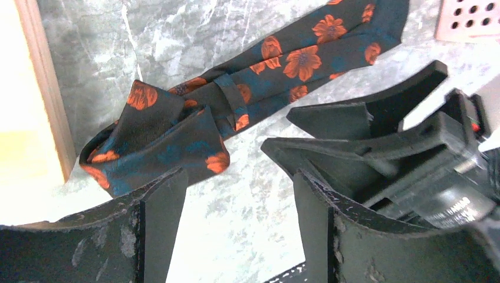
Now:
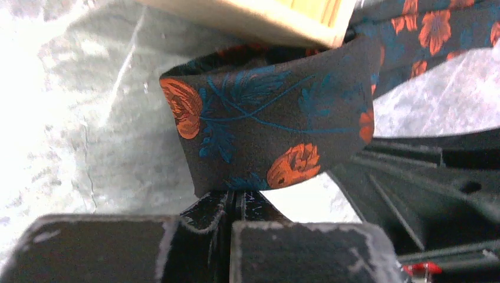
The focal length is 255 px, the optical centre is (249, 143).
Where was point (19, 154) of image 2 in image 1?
out of view
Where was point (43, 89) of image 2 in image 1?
out of view
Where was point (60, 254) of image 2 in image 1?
on the gripper
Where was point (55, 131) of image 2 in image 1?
out of view
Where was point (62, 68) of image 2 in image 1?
out of view
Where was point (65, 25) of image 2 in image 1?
out of view
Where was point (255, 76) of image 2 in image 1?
moved
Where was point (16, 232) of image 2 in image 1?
out of view
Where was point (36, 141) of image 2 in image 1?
out of view
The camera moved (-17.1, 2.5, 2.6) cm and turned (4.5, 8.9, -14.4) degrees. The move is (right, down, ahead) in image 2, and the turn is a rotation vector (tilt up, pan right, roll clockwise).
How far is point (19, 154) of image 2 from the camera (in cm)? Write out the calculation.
Same point in image 1: out of view, so can't triangulate
Depth by eye ≈ 9.9 cm
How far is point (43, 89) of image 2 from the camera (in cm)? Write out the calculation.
Same point in image 1: out of view, so can't triangulate
Depth by eye ≈ 9.6 cm
